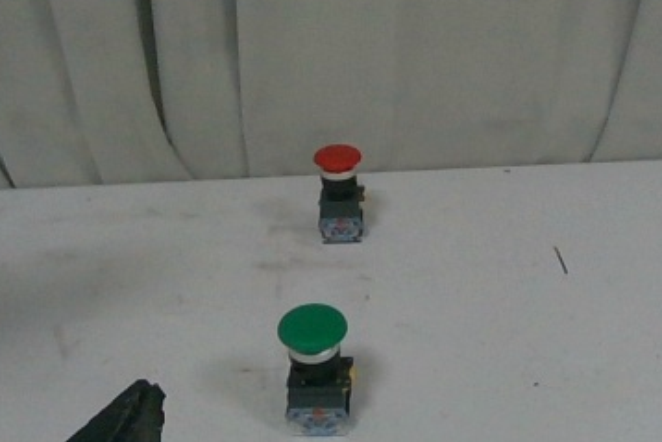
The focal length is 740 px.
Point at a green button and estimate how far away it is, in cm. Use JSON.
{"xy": [311, 328], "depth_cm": 40.3}
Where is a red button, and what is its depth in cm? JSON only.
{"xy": [337, 158], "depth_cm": 57.9}
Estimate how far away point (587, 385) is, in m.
0.46
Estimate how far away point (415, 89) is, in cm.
65.2
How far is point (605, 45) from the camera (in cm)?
63.6
